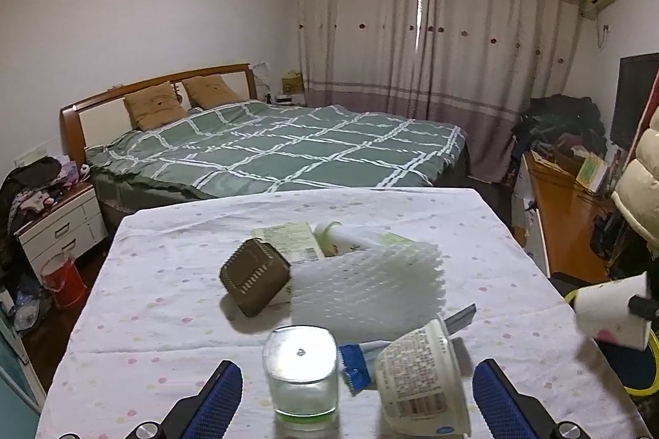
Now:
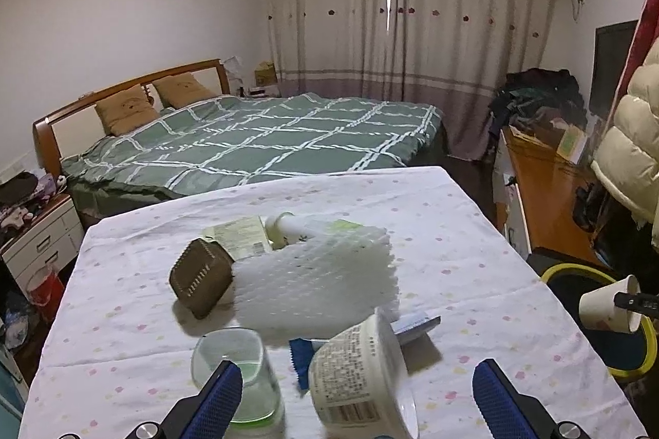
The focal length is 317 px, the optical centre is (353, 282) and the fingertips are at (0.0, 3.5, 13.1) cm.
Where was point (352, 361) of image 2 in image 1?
[424, 358]
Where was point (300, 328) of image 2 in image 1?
[354, 332]
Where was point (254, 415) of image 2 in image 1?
[318, 409]
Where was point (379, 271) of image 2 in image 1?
[428, 284]
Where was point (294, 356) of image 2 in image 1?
[344, 359]
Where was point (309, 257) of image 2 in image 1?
[367, 266]
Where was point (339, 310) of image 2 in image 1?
[391, 317]
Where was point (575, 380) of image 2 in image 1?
[595, 392]
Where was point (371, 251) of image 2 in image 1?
[423, 264]
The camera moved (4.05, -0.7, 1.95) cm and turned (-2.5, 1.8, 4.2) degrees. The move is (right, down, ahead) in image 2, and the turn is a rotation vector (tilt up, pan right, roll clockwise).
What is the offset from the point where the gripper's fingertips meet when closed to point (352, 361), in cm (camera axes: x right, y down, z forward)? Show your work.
In image 1: (424, 358)
Lens distortion: small
Corrected for the turn = (424, 358) rotated by (2.5, -1.8, -4.2) degrees = (418, 338)
Disparity in x = 418 - 352 = 66 px
Pixels from centre = 418 - 353 = 65 px
Depth = (focal length * move right - pixels from centre * move ahead) / disparity = (317 * 4.05 - 65 * 1.95) / 66 = (1283.85 - 126.75) / 66 = 1157.1 / 66 = 17.5 cm
Right of the camera = (x - centre x) * depth / focal length = (352 - 353) * 17.5 / 317 = -0.1 cm
Down from the camera = (y - centre y) * depth / focal length = (361 - 282) * 17.5 / 317 = 4.4 cm
Offset = (right, down, depth) - fingertips = (-0.1, 4.4, 17.5) - (0.0, 3.5, 13.1) = (-0.1, 0.9, 4.4) cm
Would the fingertips close on that exact spot? no
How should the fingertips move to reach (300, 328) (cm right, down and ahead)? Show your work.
In image 1: (354, 332)
Lens distortion: small
Corrected for the turn = (354, 332) rotated by (2.5, -1.8, -4.2) degrees = (347, 318)
Disparity in x = 347 - 300 = 47 px
Pixels from centre = 347 - 353 = -6 px
Depth = (focal length * move right - pixels from centre * move ahead) / disparity = (317 * 4.05 - (-6) * 1.95) / 47 = (1283.85 - (-11.7)) / 47 = 1295.55 / 47 = 27.6 cm
Right of the camera = (x - centre x) * depth / focal length = (300 - 353) * 27.6 / 317 = -4.6 cm
Down from the camera = (y - centre y) * depth / focal length = (328 - 282) * 27.6 / 317 = 4.0 cm
Offset = (right, down, depth) - fingertips = (-4.6, 4.0, 27.6) - (0.0, 3.5, 13.1) = (-4.6, 0.5, 14.5) cm
Would the fingertips close on that exact spot? no
